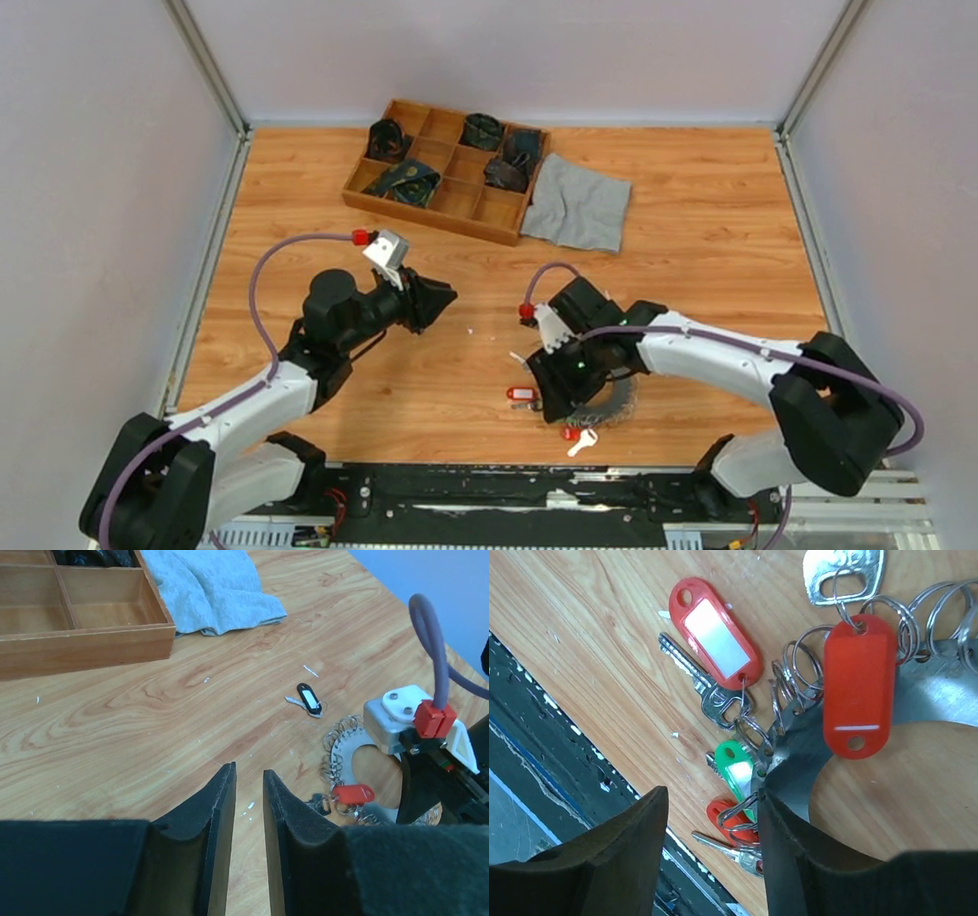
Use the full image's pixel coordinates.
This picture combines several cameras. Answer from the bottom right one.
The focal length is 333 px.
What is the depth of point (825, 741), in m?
0.12
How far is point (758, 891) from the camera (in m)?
0.21
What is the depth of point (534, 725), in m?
0.22
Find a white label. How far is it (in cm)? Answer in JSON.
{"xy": [712, 631], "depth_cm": 13.3}
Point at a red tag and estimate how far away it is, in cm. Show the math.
Location: (856, 686)
Edges: (860, 615), (860, 759)
Size in the image = 759 - 615 = 144 px
Physical size: about 4.9 cm
Distance from the camera = focal length * physical size / size in the image = 333 * 4.9 / 144 = 11.3 cm
